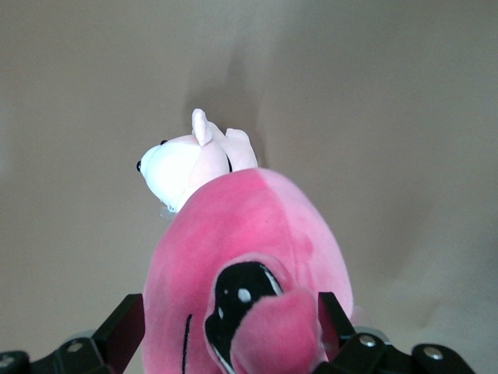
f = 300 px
Q: Along the approach axis only, how far from the fingertips to the toy at (249, 233)? If it isn't there, say None.
A: 0.7 cm
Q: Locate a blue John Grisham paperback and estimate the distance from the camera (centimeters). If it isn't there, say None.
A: None
